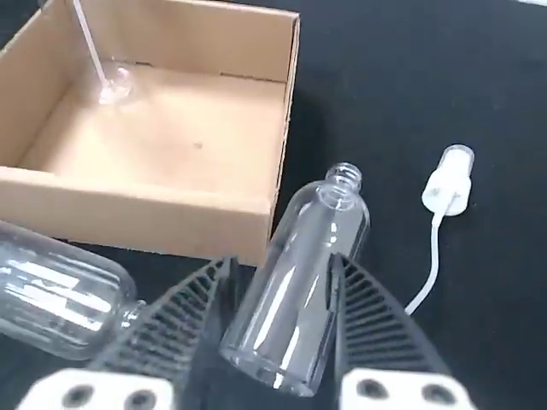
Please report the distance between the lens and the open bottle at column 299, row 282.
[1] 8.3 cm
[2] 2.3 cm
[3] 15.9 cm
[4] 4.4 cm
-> 3
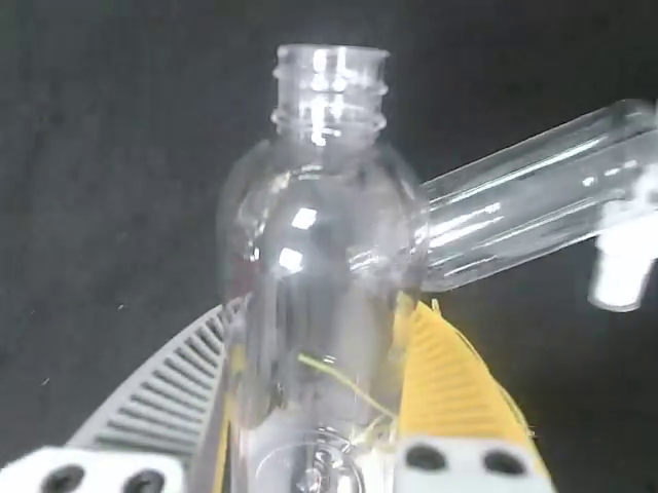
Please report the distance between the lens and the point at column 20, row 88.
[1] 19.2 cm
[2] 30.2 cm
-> 1
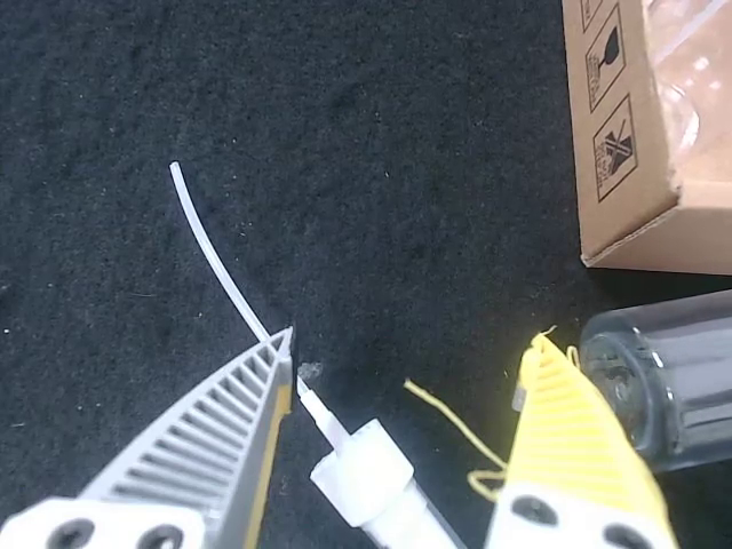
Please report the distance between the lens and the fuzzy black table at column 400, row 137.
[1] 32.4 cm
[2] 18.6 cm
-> 2
